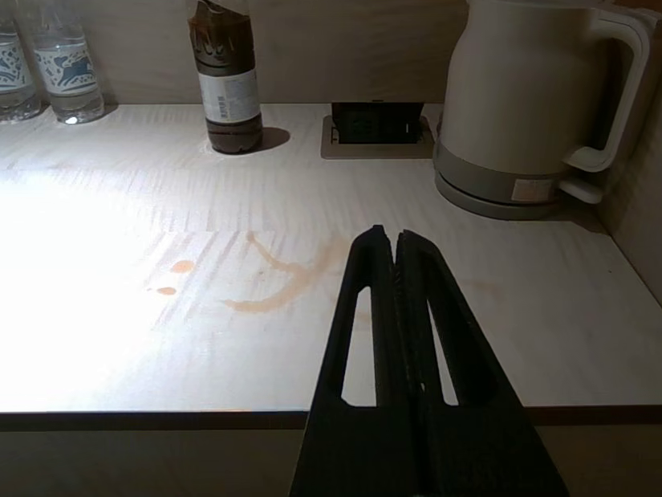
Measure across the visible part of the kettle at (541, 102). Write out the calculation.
Physical size ≈ 16.8 cm
Endpoints: (447, 86), (641, 120)
Size in the image = sqrt((641 - 447)^2 + (120 - 86)^2) = 197 px
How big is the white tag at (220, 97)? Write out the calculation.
Physical size ≈ 5.9 cm
Endpoints: (202, 99), (256, 94)
Size in the image = sqrt((256 - 202)^2 + (99 - 94)^2) = 54 px
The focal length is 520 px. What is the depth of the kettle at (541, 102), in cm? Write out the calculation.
Depth = focal length * physical size / size in the image = 520 * 16.8 / 197 = 44.3 cm
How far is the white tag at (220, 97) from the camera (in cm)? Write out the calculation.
Depth = focal length * physical size / size in the image = 520 * 5.9 / 54 = 56.8 cm
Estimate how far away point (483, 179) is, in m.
0.484
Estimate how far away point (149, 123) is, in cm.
67.9
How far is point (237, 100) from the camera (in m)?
0.568
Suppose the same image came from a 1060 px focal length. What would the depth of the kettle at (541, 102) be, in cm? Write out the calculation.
Depth = focal length * physical size / size in the image = 1060 * 16.8 / 197 = 90.4 cm
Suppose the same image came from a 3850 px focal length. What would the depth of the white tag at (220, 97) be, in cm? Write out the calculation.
Depth = focal length * physical size / size in the image = 3850 * 5.9 / 54 = 420.6 cm
